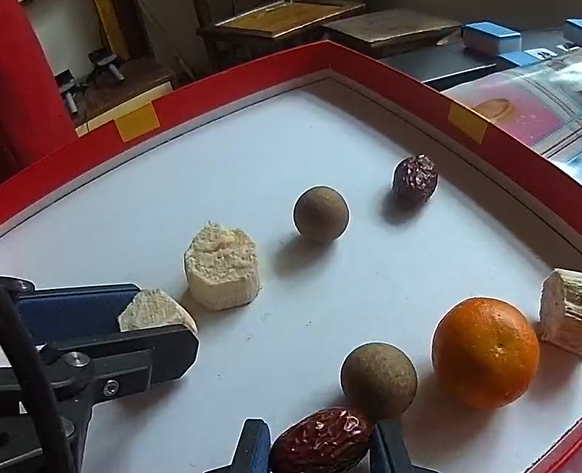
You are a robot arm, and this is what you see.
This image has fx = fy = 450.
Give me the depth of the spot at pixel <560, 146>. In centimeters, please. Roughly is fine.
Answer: 23 cm.
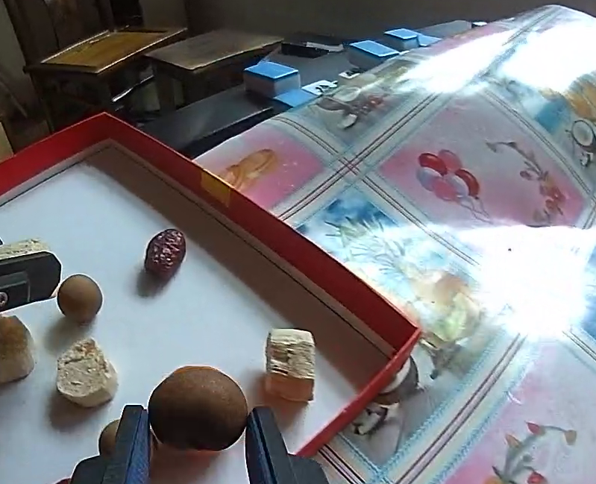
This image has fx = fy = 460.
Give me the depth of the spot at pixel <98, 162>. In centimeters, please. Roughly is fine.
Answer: 30 cm.
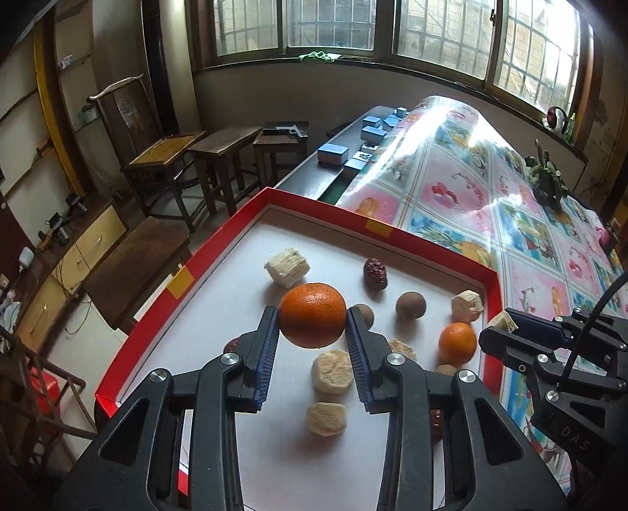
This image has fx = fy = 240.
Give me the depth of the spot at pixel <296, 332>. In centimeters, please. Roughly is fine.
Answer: 11 cm.
